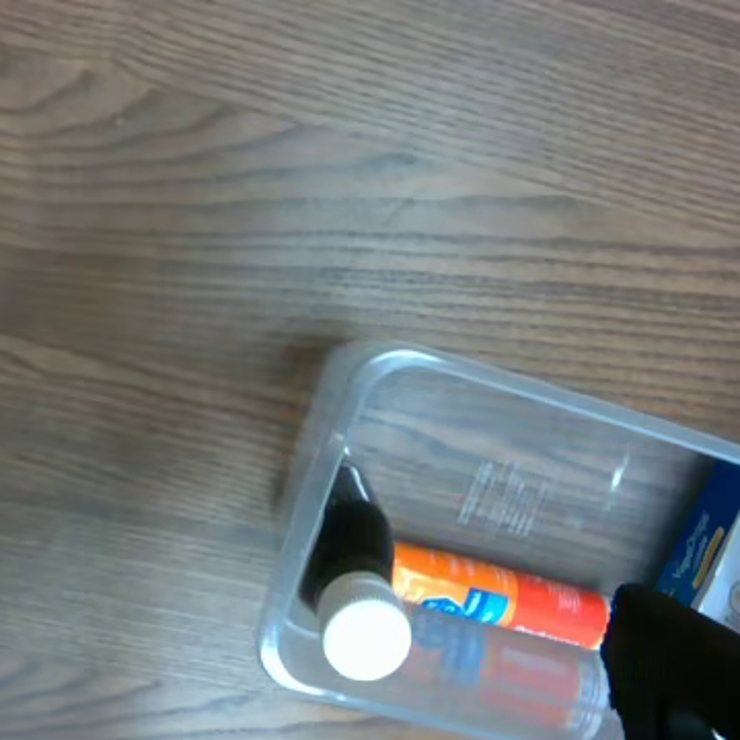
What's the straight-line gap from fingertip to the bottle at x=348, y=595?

5.4 inches.

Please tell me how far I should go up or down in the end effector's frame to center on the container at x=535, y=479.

Down 5.0 inches.

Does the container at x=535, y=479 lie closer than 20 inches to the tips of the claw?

Yes.

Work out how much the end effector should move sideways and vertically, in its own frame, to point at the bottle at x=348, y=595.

Right 0.9 inches and down 3.7 inches.

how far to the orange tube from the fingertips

9.8 inches.

